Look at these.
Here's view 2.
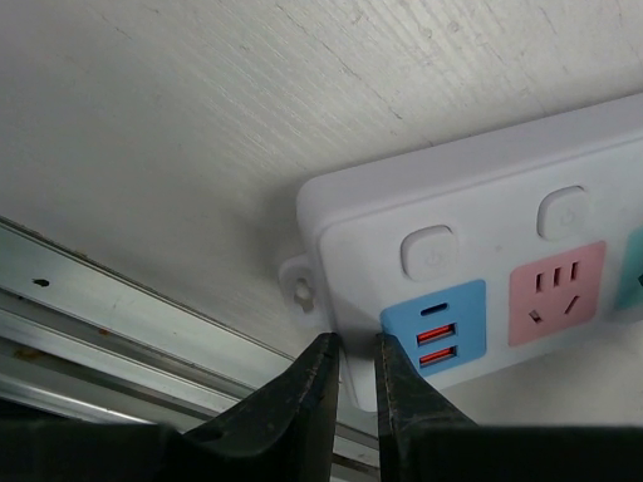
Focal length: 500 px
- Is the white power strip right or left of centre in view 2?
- Right.
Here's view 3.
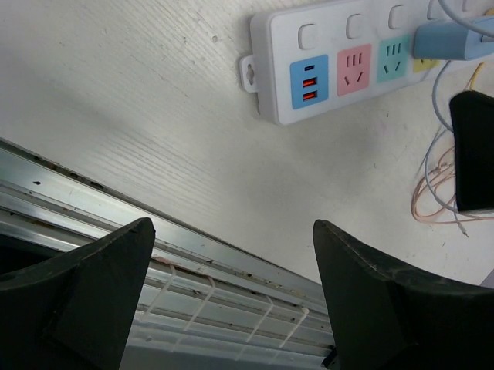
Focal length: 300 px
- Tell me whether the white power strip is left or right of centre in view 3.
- Right.
